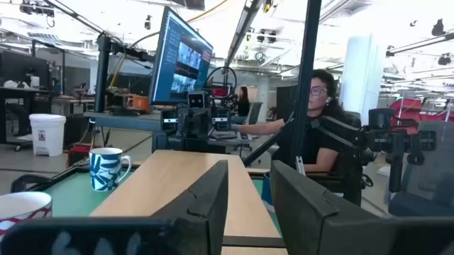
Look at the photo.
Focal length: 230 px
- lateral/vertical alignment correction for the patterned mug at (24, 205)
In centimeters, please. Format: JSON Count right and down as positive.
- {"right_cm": -29.9, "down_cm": 15.5}
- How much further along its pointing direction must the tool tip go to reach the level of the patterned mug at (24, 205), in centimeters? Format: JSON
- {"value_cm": 16.7}
